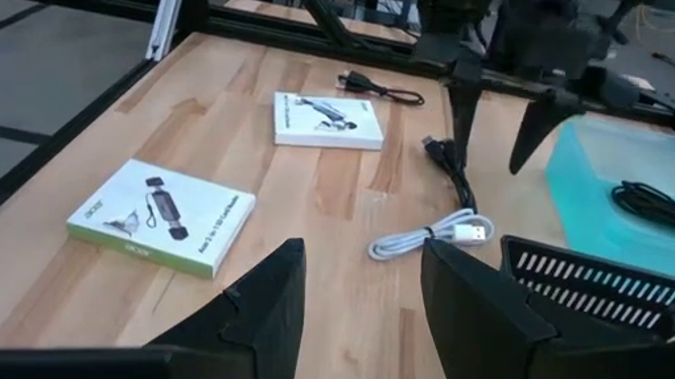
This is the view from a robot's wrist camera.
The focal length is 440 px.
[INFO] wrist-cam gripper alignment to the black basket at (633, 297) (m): 0.210 right and 0.129 down
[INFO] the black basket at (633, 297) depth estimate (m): 0.315
